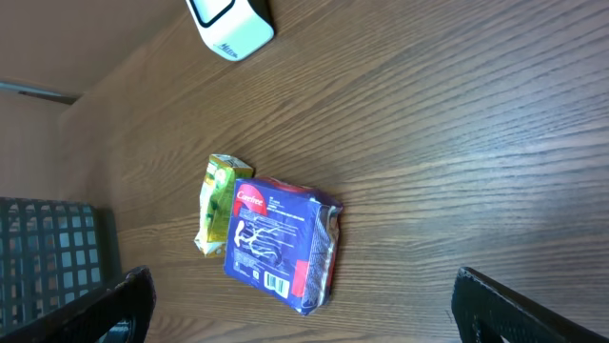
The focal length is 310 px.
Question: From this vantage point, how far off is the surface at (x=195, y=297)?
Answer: 491 millimeters.

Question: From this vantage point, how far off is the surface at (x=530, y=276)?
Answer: 246 millimeters.

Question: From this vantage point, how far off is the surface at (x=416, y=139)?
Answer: 306 millimeters.

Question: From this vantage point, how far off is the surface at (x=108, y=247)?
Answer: 641 millimeters.

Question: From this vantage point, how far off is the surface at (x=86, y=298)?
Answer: 71 millimeters.

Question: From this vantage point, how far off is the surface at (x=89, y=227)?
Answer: 620 millimeters.

